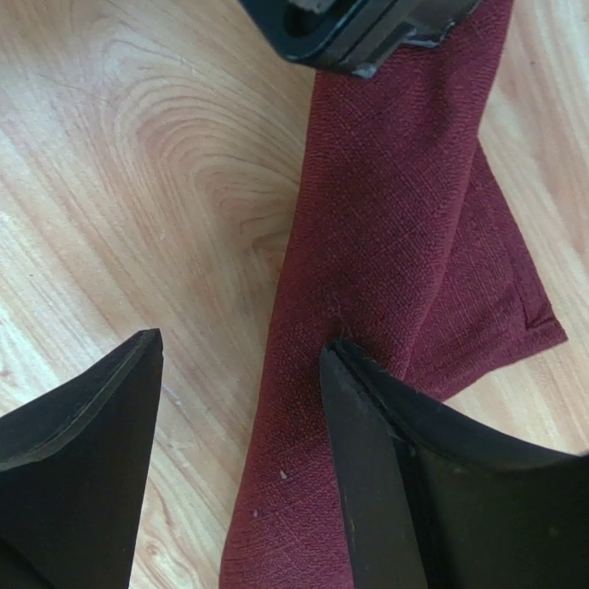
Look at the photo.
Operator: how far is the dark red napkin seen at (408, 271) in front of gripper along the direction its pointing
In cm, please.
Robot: 1.6 cm
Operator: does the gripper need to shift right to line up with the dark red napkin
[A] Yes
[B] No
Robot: [A]
